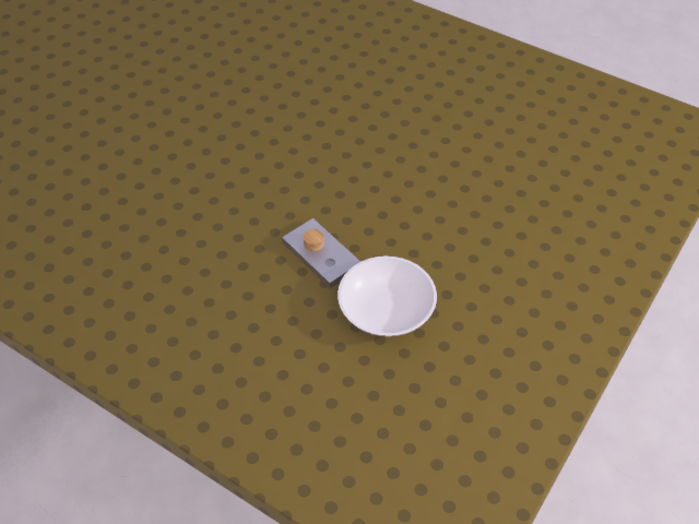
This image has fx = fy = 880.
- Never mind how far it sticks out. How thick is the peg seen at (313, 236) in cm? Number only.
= 2.3
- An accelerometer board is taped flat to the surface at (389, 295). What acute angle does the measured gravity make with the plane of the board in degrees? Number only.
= 90
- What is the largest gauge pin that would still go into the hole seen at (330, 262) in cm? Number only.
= 1.2
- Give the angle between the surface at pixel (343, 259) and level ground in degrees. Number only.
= 0
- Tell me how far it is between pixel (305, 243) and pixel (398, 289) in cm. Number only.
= 11.6
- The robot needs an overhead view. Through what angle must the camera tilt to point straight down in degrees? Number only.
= 39
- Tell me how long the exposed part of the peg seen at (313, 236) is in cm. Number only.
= 1.2
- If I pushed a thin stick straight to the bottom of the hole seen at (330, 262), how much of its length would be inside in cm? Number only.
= 0.5
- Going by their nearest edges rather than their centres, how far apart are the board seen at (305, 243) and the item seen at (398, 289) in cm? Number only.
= 1.4
